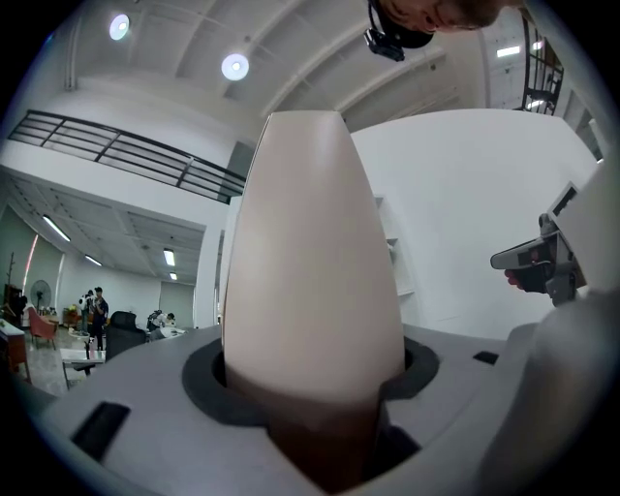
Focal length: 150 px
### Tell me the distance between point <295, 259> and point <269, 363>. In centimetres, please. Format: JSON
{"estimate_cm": 4.7}

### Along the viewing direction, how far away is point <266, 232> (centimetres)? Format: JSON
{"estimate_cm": 7.1}

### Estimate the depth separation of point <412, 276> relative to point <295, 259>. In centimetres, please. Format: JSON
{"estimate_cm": 63.0}

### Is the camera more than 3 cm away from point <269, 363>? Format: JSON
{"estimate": true}

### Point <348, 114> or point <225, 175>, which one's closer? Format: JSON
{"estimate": "point <225, 175>"}

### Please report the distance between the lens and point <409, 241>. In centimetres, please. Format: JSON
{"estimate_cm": 90.5}

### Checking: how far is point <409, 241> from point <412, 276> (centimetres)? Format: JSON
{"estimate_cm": 31.5}

